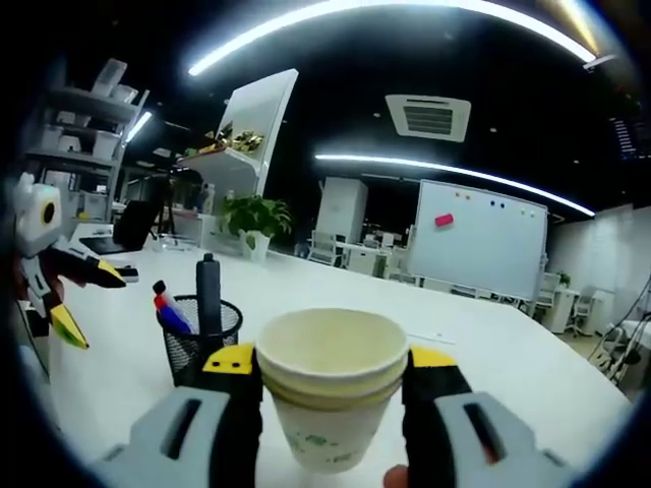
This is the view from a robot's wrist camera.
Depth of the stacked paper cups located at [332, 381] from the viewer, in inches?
Estimated at 2.3 inches.

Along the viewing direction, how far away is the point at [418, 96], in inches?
About 67.4 inches.

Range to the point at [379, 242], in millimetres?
Maybe 5786 millimetres.

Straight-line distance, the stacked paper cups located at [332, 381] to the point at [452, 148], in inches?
149.5 inches or so.

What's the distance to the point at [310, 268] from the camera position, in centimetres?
The depth is 104.9 centimetres.

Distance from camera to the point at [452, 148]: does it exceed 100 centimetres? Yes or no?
yes

